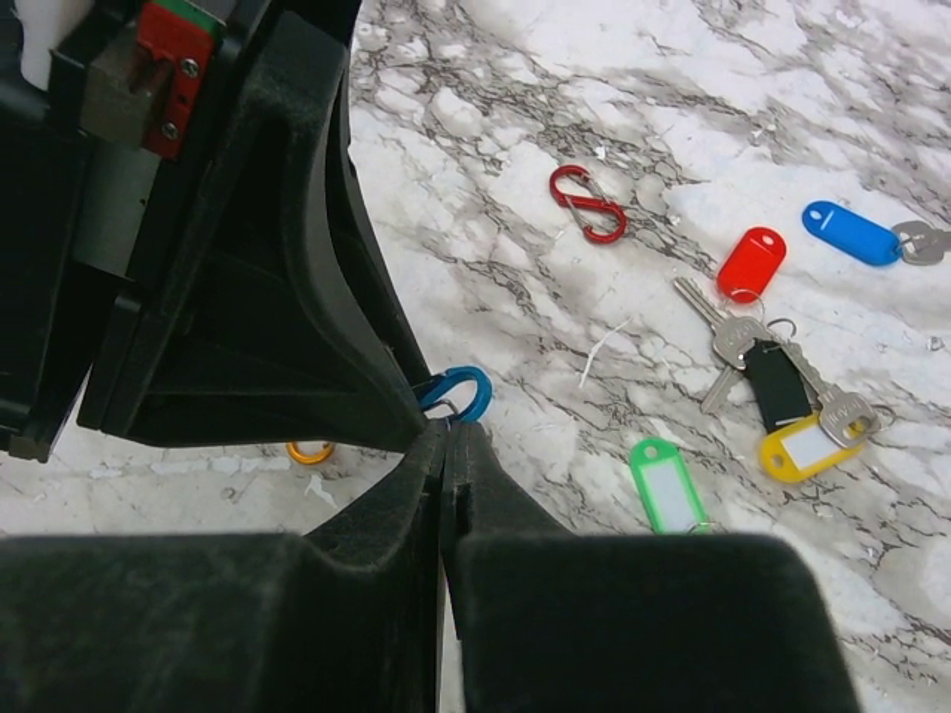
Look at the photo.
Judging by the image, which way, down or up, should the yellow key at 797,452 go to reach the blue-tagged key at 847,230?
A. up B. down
A. up
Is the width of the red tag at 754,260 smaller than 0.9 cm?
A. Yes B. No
B. No
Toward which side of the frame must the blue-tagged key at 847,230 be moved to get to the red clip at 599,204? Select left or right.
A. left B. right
A. left
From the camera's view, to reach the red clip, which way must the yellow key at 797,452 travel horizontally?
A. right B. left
B. left
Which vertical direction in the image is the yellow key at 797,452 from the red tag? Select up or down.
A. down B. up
A. down
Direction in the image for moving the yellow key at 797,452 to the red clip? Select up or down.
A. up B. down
A. up
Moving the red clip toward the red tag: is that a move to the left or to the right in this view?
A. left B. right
B. right
